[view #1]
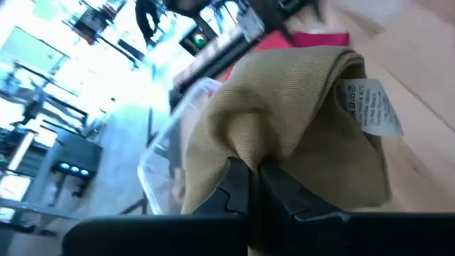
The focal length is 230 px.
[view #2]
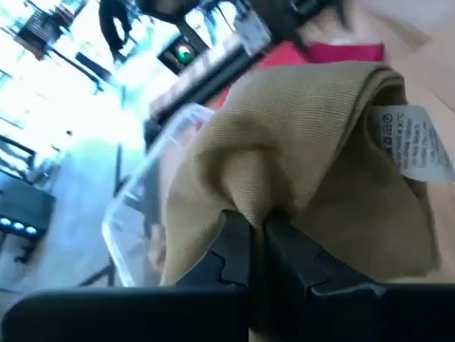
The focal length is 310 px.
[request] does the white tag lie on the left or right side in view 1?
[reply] right
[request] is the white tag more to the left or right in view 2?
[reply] right
